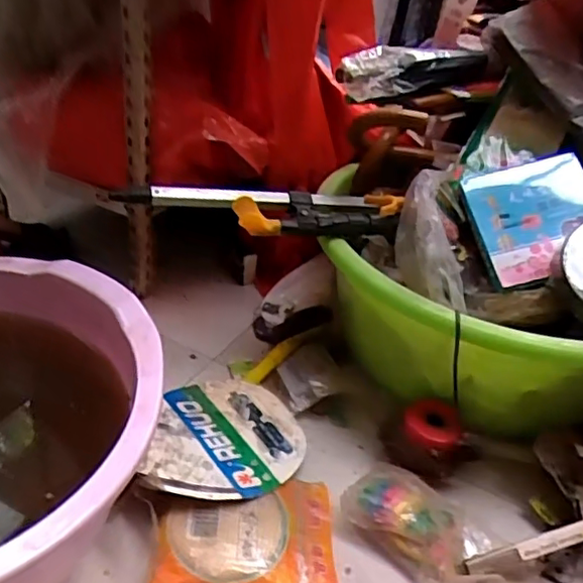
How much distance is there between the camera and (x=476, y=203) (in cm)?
68.1

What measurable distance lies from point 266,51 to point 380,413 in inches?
18.63

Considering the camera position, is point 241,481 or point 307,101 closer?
point 241,481

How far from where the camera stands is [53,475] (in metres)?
1.91

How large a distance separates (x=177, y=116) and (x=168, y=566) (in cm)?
48.2

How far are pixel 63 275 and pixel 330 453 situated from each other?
345mm

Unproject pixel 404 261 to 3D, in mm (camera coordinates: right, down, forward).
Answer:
(127, -33, 690)

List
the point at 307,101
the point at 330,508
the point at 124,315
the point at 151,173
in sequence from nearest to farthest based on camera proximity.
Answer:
the point at 124,315, the point at 330,508, the point at 151,173, the point at 307,101

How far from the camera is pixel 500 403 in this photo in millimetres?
681

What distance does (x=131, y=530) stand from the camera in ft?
1.93

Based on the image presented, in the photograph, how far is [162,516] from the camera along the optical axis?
22.79 inches

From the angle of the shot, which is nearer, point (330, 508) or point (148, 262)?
point (330, 508)

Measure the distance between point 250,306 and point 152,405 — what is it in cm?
42.5

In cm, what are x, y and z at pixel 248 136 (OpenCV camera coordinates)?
(-5.0, -18.2, 72.1)

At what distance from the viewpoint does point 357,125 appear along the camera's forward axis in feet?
2.26

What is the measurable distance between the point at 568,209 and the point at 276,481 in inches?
16.92

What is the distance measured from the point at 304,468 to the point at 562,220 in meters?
0.39

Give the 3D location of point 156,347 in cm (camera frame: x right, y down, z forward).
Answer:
(-12.0, 5.0, 54.8)

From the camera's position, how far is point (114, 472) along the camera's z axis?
438 mm

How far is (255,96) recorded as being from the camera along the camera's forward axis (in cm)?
86.8

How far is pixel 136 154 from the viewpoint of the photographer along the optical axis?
0.75 m

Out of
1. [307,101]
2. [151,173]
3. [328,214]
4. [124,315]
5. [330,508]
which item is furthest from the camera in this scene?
[307,101]
